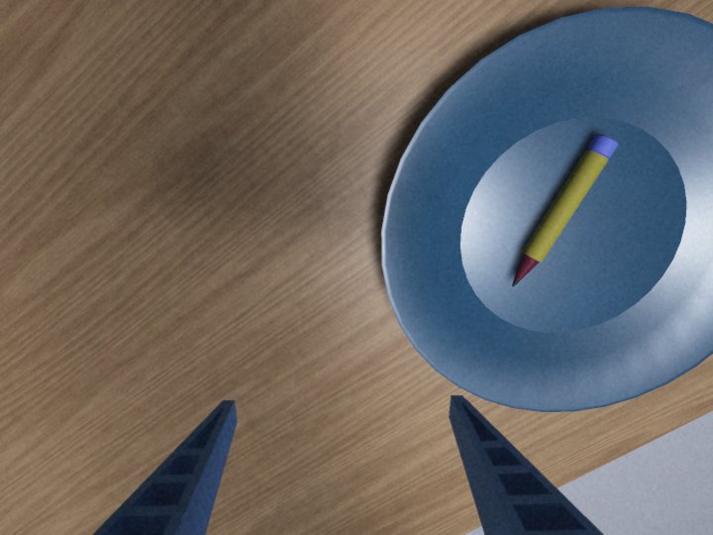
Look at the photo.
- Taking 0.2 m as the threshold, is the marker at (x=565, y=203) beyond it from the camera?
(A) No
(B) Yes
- B
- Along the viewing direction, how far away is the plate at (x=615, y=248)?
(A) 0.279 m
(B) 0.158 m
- A
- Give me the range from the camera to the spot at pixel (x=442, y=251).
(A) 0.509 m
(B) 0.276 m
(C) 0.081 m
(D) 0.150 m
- B
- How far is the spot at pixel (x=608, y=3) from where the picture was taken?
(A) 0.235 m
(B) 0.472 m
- A
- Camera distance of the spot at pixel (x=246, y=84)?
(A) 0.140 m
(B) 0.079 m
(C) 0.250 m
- C
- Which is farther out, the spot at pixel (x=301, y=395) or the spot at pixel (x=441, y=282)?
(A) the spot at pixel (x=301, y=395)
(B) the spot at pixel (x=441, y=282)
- A
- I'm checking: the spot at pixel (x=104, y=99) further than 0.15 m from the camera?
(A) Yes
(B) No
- A
